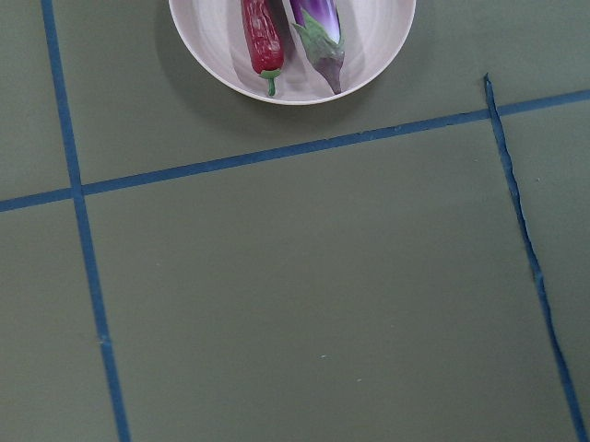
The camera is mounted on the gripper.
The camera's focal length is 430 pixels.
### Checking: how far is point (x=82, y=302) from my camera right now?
380 mm.

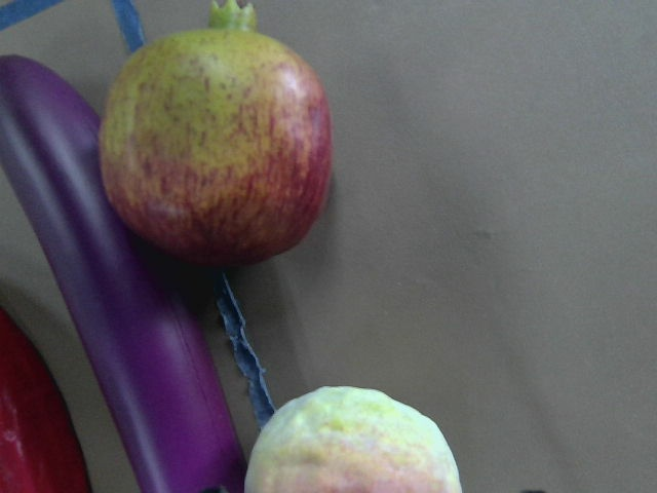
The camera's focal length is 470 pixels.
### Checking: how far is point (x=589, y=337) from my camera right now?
181 mm.

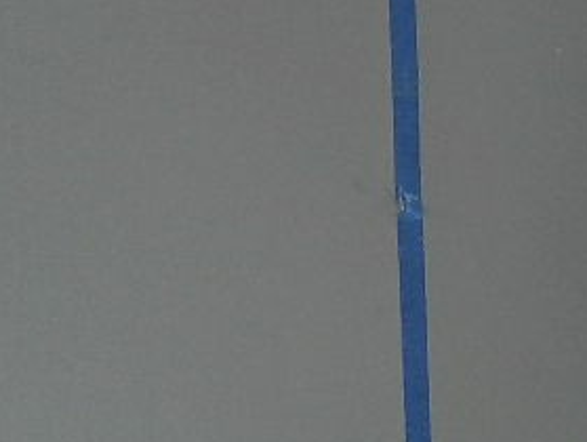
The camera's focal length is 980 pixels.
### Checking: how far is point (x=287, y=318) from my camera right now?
377 mm.

